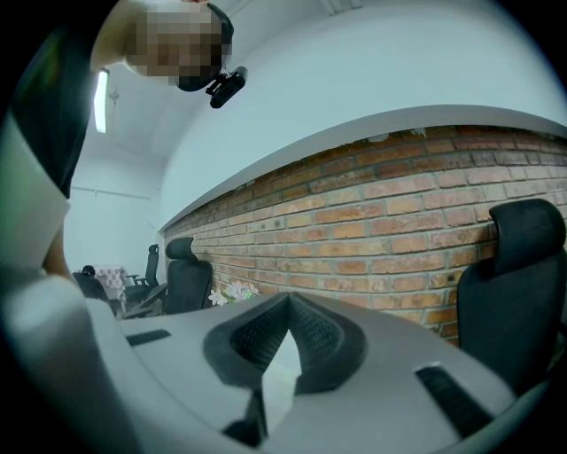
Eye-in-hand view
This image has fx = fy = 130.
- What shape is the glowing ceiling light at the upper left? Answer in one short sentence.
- It is a long, thin, straight strip.
- How far would I have to move to get from the spot at [396, 301] to the brick wall @ [398, 204] in a straight line?
- A straight line from the spot at [396, 301] to the brick wall @ [398, 204] would be 29.9cm long.
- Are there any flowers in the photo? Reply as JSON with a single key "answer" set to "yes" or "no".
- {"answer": "yes"}
- Do you think the spot at [304, 288] or the spot at [239, 106] is closer to the camera?
- Of the spot at [304, 288] and the spot at [239, 106], the camera is closer to the spot at [304, 288].
- What depth does the camera see the brick wall @ [398, 204] at?
- In this image, the depth of the brick wall @ [398, 204] is roughly 33.1cm.
- The spot at [203, 240] vs the spot at [224, 260], which is nearer the lens?
- Looking at the spot at [203, 240] and the spot at [224, 260], what sits nearer the lens is the spot at [224, 260].
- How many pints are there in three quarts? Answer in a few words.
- six pints
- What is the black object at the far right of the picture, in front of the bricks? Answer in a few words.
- an office chair with a headrest
